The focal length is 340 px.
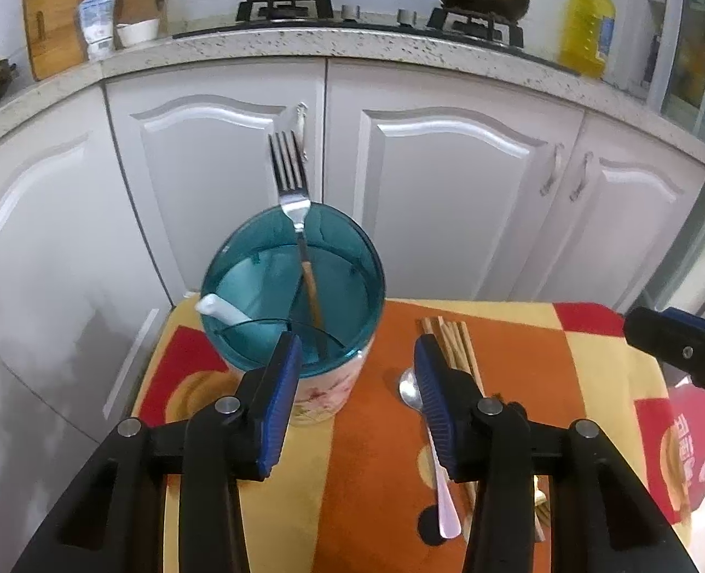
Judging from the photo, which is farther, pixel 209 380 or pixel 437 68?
pixel 437 68

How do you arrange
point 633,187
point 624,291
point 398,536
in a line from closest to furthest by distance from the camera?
point 398,536 → point 633,187 → point 624,291

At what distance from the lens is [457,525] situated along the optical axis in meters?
0.210

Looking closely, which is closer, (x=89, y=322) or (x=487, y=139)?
(x=487, y=139)

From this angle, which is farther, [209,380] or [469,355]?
[469,355]

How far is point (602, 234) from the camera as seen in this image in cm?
59.4

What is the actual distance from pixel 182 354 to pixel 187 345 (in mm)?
12

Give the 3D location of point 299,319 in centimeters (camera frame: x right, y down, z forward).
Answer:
(-3.7, 2.4, 23.5)

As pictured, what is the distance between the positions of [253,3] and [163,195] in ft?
1.657

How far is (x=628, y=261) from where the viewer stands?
2.098 ft

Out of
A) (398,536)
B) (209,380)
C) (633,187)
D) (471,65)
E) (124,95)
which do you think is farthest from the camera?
(633,187)

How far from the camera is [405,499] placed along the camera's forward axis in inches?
8.98

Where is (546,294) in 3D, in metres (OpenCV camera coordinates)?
(0.483, 0.027, 0.744)

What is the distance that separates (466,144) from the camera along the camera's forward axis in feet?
1.649

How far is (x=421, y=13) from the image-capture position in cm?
74.4

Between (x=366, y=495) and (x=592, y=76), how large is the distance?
1.126 meters

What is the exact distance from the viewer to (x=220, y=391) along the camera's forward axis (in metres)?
0.285

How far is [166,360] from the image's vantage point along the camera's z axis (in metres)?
0.298

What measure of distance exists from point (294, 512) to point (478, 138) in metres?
0.561

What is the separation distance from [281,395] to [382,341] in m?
0.253

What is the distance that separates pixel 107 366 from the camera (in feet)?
1.981

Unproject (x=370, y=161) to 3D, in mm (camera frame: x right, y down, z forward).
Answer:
(30, -212, 544)

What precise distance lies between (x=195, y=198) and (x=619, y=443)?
0.797 meters
